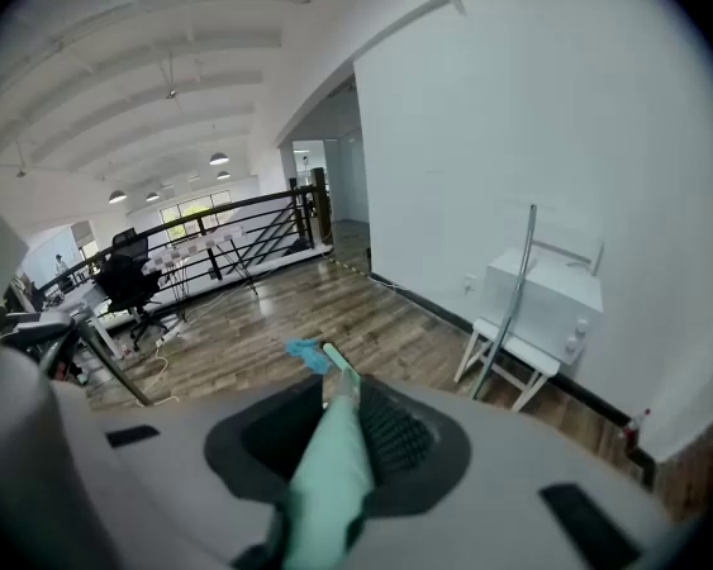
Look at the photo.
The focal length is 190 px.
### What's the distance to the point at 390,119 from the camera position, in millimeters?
1134mm

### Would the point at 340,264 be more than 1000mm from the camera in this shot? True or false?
true

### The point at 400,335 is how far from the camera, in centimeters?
134.2cm

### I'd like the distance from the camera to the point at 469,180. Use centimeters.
92.1cm

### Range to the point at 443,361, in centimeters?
110.3cm

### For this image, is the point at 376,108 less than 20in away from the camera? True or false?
false

